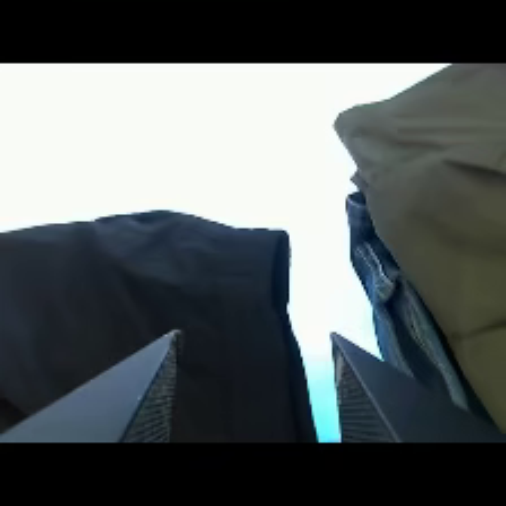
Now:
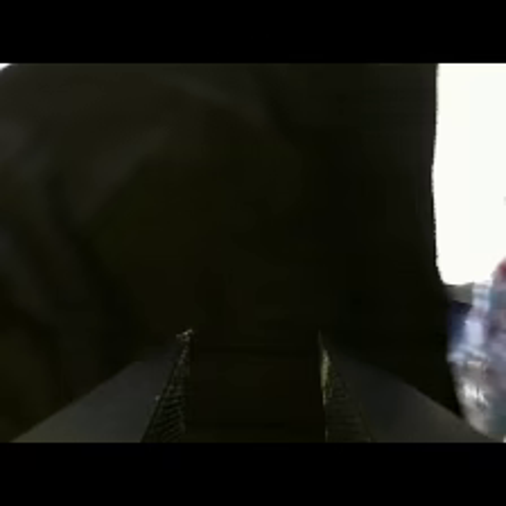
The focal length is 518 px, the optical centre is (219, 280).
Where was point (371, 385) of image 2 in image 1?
on the gripper
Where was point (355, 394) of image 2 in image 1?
on the gripper
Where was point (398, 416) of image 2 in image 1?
on the gripper
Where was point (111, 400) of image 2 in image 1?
on the gripper
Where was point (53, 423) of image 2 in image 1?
on the gripper
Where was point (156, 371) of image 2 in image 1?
on the gripper
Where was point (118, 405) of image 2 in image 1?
on the gripper
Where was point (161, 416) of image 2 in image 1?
on the gripper
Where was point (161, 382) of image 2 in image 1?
on the gripper
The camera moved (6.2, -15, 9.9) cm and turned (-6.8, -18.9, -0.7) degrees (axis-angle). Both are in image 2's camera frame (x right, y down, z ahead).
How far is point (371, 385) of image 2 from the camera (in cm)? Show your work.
Same point in image 1: it moves with the camera, so can't triangulate
Estimated depth: about 13.7 cm
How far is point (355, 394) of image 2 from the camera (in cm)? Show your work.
Same point in image 1: it moves with the camera, so can't triangulate
Estimated depth: about 14.5 cm
